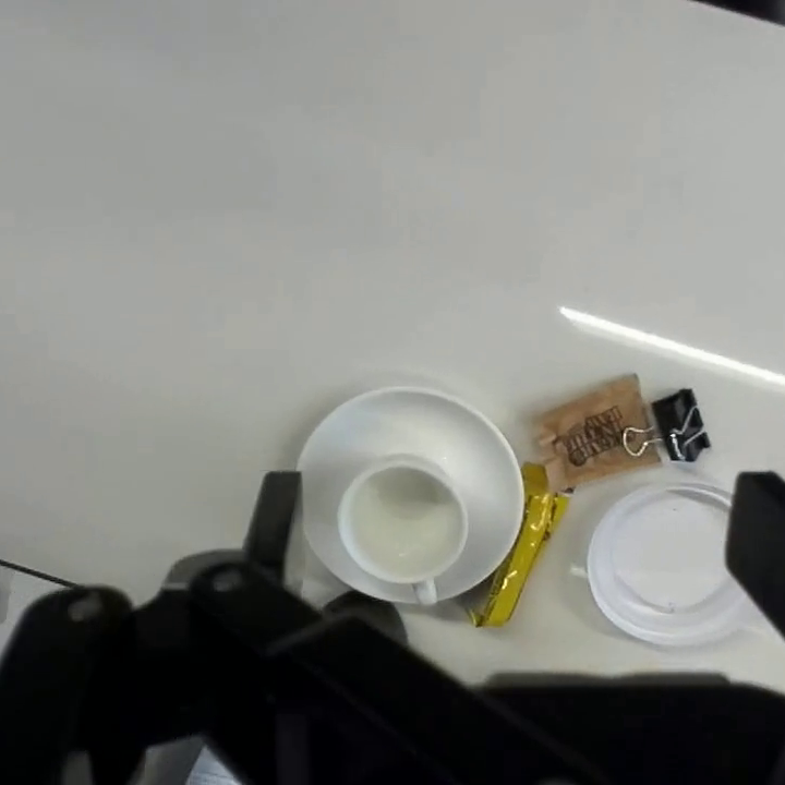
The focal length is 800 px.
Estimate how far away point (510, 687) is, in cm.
9.4
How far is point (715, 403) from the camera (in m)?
0.411
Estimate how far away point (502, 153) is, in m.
0.397
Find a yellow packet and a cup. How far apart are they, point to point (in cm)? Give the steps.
Yellow packet: pixel (545, 505), depth ≈ 42.2 cm
Cup: pixel (405, 527), depth ≈ 44.3 cm
Offset in the image plane ≈ 7.5 cm
Depth offset = 44.3 - 42.2 = 2.1 cm
Total distance = √(offset in the image plane² + depth offset²) = √(7.5² + 2.1²) = 7.8 cm
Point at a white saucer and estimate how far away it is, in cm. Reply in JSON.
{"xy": [414, 421], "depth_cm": 42.0}
